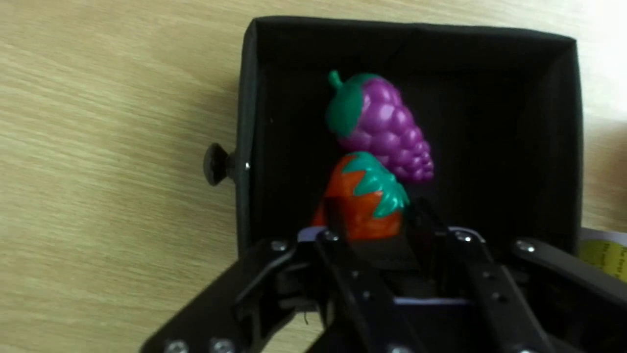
Q1. How long would the purple grapes be if I held it up to a ruler? Reply in plain English.
A1. That's around 0.065 metres.

Q2. Find the distance between the dark knob and the camera. Reply in plain English.
A2. Roughly 0.197 metres from the viewpoint.

Q3. Find the real distance, not the image one, between the purple grapes near (387, 121) and the orange-red strawberry near (365, 201). Reply in plain English.
A3. I'd say 0.046 metres.

Q4. I need the width of the purple grapes. Reply in plain English.
A4. That'd be about 0.040 metres.

